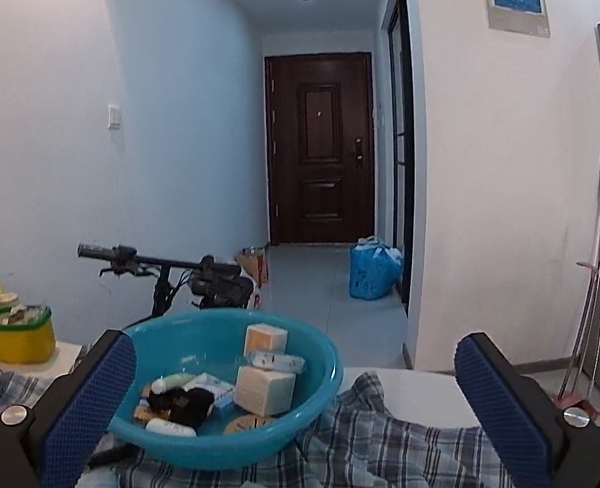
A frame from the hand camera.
depth reading for the plaid cloth near (x=419, y=467) - 37.7 centimetres
farther one between the spot at pixel (x=465, y=10) and the teal basin near (x=326, y=368) - The spot at pixel (x=465, y=10)
the yellow tub near (x=22, y=334) depth - 54.5 centimetres
